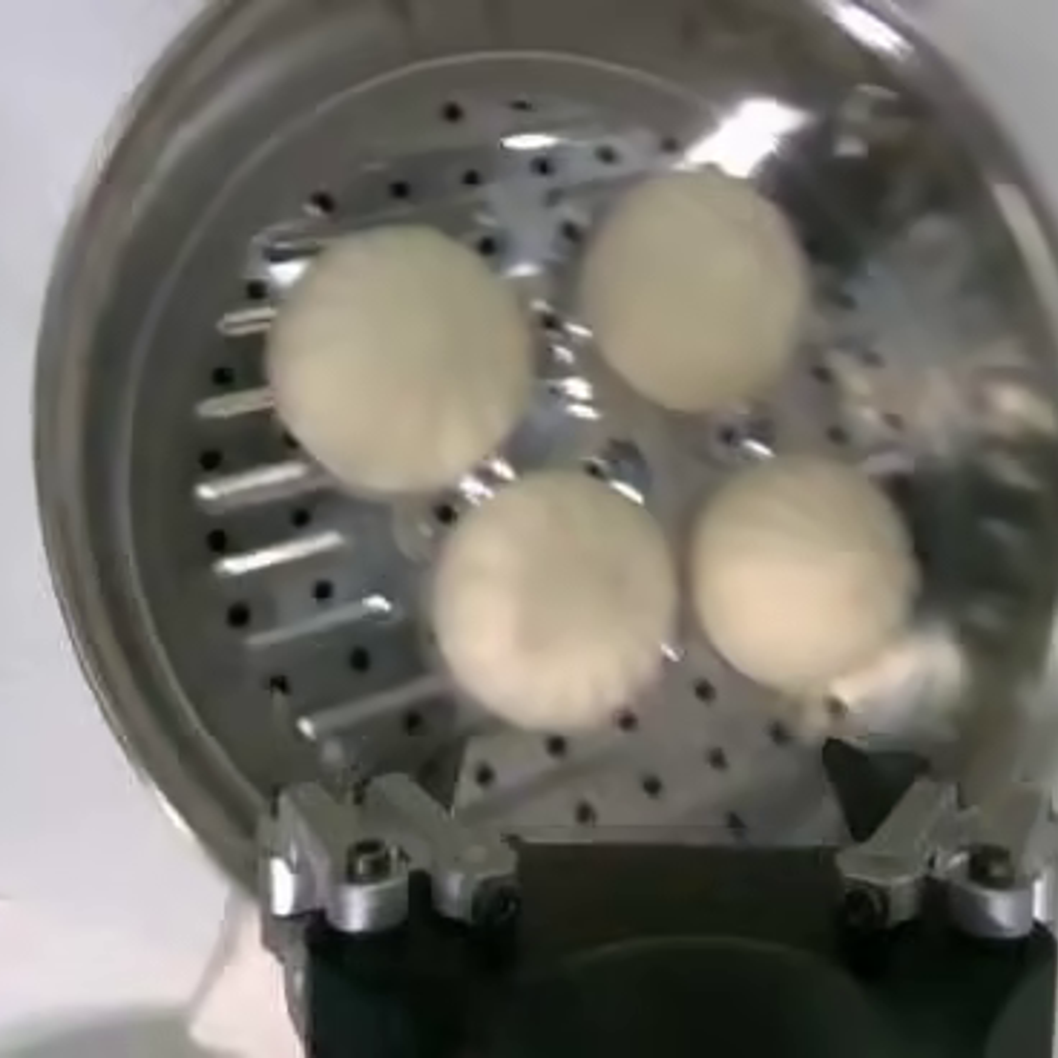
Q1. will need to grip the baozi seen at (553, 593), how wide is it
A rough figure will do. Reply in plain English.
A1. A gripper closing on the baozi seen at (553, 593) needs an opening of about 7 centimeters.

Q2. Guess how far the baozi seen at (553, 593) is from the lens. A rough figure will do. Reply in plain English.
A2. In camera coordinates, the baozi seen at (553, 593) has a depth of 26 centimeters.

